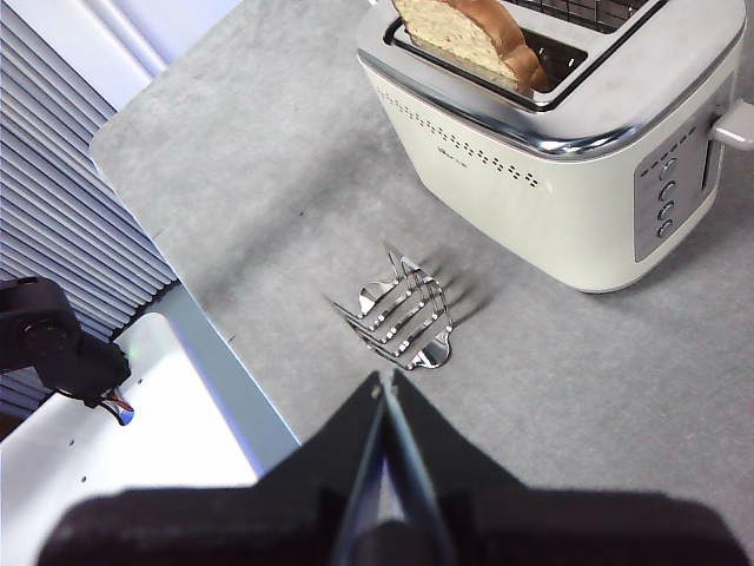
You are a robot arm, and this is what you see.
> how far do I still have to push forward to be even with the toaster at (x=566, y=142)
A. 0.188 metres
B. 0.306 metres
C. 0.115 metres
A. 0.188 metres
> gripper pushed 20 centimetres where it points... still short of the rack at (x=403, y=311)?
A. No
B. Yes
B. Yes
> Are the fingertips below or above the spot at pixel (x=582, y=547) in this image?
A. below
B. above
B. above
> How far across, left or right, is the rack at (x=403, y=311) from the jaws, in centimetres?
right: 1.5 centimetres
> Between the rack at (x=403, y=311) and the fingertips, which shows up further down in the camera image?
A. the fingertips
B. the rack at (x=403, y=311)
A. the fingertips
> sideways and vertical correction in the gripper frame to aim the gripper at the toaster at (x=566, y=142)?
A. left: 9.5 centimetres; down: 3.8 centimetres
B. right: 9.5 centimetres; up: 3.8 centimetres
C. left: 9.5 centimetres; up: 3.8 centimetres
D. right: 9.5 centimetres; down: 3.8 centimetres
B. right: 9.5 centimetres; up: 3.8 centimetres
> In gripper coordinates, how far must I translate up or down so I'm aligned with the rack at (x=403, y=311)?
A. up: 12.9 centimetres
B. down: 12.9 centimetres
B. down: 12.9 centimetres
